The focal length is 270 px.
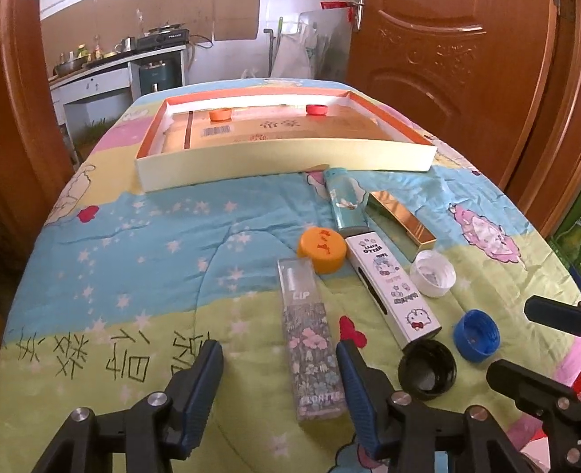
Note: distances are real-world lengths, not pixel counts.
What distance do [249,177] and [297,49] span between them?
145.0 cm

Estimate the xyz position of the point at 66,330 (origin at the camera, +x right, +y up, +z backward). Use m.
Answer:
(-0.128, -0.049, -0.110)

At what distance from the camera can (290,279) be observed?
0.134m

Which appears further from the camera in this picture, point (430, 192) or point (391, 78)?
point (391, 78)

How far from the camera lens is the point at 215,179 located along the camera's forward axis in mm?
226

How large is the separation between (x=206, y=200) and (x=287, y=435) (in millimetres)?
172

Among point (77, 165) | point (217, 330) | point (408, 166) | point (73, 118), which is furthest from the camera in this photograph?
point (77, 165)

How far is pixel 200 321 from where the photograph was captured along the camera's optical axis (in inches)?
5.09

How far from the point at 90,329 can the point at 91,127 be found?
7.042ft

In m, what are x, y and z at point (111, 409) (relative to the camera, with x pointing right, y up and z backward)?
(-0.083, -0.076, -0.086)

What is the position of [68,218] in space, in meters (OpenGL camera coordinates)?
(-0.194, 0.024, -0.181)

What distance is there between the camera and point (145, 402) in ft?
0.208

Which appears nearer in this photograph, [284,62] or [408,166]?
[408,166]

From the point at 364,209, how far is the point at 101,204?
22.2cm

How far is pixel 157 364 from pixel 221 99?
386mm

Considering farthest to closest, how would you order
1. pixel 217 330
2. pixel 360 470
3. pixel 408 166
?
pixel 408 166 → pixel 217 330 → pixel 360 470

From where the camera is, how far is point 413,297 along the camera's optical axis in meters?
0.139

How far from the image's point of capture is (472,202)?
249mm

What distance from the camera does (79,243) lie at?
16.0 cm

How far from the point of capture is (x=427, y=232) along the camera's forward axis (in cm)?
17.3

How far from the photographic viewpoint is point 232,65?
176.6 cm

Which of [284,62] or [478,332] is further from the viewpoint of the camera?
[284,62]

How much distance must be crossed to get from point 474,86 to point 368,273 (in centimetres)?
68.8
